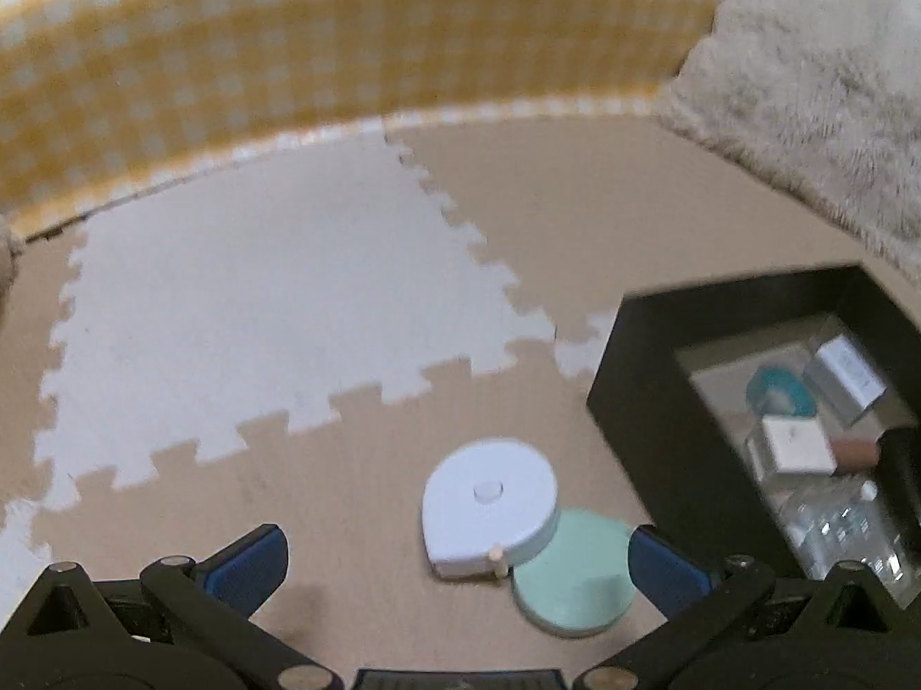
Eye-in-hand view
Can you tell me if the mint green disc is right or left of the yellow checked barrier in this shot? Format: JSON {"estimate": "right"}
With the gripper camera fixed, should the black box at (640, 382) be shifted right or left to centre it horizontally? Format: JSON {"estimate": "left"}
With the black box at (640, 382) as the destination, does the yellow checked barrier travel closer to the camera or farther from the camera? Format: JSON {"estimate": "closer"}
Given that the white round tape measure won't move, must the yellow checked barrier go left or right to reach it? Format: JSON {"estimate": "right"}
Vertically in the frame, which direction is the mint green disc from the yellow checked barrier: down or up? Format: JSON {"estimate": "down"}
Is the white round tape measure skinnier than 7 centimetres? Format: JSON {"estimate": true}
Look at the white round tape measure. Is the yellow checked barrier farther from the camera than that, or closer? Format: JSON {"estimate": "farther"}
